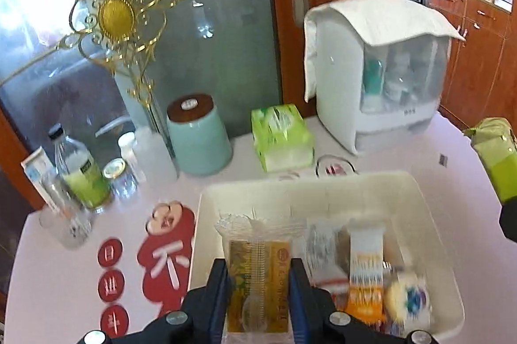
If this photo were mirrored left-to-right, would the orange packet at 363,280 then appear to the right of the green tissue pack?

no

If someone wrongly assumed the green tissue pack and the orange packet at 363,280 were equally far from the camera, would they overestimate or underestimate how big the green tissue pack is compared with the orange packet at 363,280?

underestimate

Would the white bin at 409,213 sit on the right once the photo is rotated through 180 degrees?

no

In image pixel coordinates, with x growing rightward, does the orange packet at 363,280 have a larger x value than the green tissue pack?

yes

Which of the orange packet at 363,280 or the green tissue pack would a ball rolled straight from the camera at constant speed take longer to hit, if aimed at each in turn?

the green tissue pack

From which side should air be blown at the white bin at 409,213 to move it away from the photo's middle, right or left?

left

